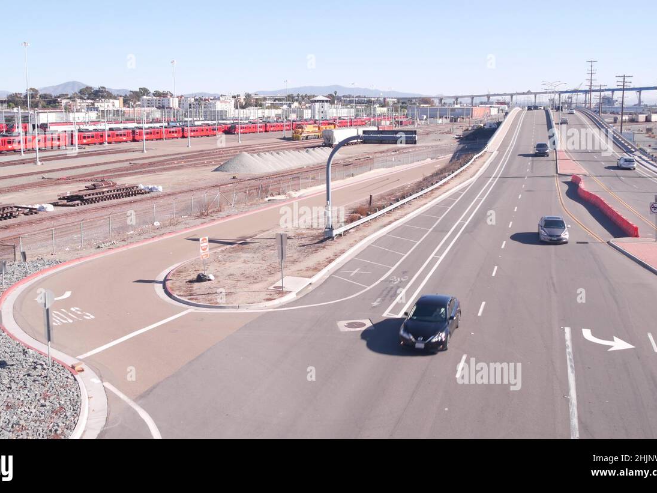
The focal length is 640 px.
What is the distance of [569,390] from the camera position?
14.4 meters

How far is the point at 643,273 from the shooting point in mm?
25671

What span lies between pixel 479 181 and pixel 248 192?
67.4ft

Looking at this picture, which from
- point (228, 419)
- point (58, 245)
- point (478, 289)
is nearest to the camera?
point (228, 419)

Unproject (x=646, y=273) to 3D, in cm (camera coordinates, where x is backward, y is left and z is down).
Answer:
(-2567, -1251, 106)

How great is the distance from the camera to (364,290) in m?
23.2

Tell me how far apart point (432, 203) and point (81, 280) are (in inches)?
1020

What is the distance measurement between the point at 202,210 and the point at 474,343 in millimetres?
28152

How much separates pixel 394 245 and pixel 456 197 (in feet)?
58.4

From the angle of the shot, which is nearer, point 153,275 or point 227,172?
point 153,275

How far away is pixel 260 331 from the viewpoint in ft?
61.6

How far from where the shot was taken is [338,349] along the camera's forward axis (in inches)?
675

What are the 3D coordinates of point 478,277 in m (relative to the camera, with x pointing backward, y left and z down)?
(-24.91, -5.76, 1.18)

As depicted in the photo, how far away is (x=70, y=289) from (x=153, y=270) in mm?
3787

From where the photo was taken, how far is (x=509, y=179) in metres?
57.6

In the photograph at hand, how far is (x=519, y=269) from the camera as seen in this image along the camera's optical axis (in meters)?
26.1

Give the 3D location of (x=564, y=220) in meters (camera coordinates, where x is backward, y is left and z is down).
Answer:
(-38.21, -13.88, -1.55)

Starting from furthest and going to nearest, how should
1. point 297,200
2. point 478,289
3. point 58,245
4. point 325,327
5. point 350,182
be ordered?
point 350,182
point 297,200
point 58,245
point 478,289
point 325,327

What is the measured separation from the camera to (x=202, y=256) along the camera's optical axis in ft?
77.9

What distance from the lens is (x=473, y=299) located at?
21.8m

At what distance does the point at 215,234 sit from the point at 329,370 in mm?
20504

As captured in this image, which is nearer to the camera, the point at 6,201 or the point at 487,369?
the point at 487,369
